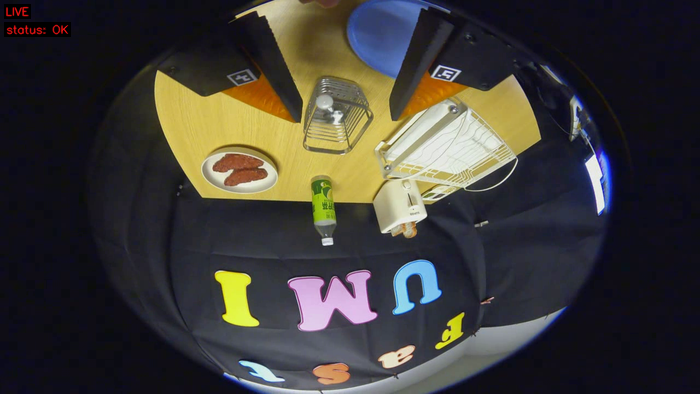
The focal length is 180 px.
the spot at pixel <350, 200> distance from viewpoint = 28.7 inches
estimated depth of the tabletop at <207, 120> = 9.2 inches
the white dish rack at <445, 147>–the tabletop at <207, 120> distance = 22.2 inches
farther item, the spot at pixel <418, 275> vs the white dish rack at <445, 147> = the spot at pixel <418, 275>
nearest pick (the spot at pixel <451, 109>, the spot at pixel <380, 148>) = the spot at pixel <451, 109>
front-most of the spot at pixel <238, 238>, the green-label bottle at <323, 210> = the green-label bottle at <323, 210>
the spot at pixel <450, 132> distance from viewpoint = 14.3 inches
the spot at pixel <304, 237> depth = 26.5 inches
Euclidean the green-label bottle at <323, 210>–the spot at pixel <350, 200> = 11.1 inches
